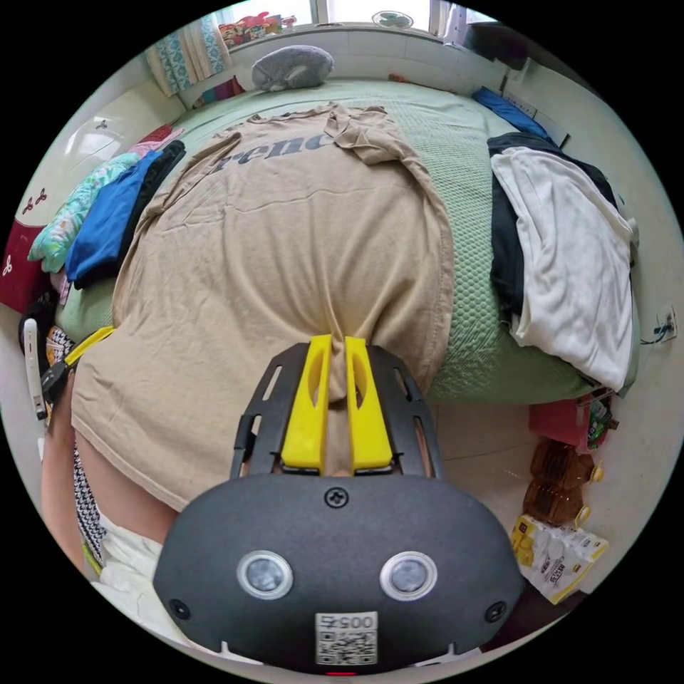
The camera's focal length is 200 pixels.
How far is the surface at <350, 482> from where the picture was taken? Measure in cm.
4.8 centimetres
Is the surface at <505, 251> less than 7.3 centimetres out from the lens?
No
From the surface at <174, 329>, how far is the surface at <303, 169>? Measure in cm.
26.5 centimetres
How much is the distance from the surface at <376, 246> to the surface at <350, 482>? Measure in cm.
18.3 centimetres
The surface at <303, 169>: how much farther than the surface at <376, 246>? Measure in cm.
3.4 centimetres
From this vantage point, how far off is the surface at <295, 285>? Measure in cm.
17.5 centimetres
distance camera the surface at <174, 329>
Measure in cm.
18.4 centimetres
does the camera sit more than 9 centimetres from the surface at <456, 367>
Yes
